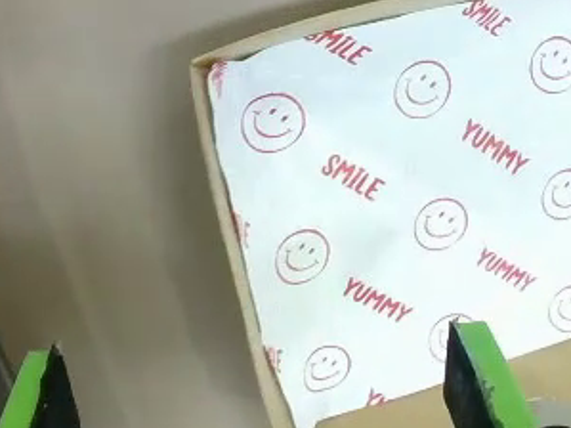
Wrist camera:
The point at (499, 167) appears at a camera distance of 21.1 cm.
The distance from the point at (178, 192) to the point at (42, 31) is 6.1 cm.
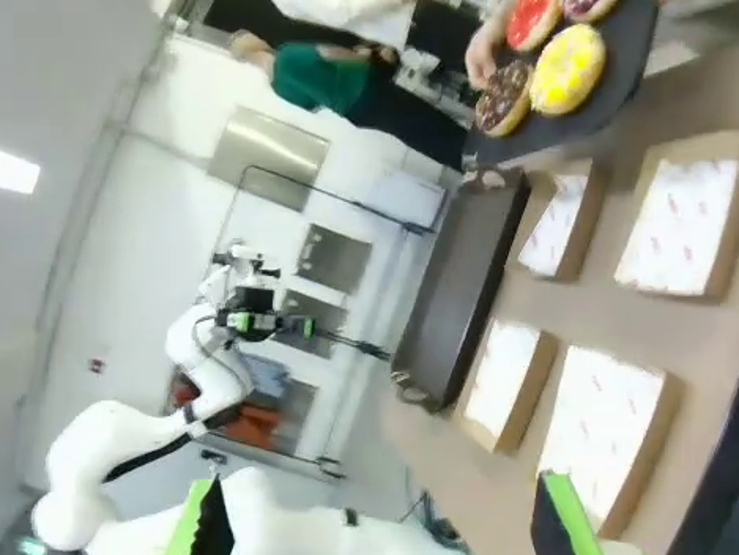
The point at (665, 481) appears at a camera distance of 36.4 cm.
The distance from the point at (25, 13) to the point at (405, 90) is 189.6 cm.
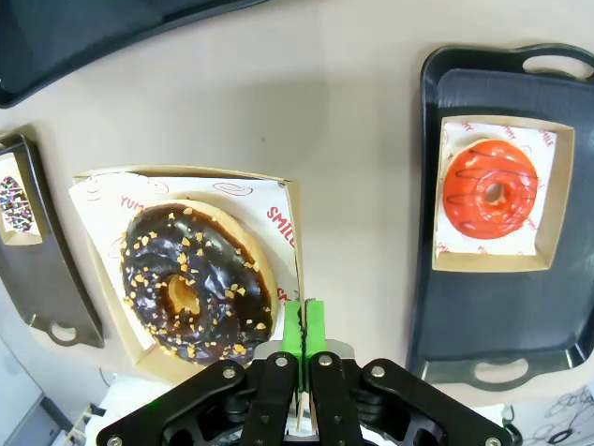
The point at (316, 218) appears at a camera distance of 34.2 cm.
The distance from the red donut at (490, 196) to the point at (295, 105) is 19.1 cm.
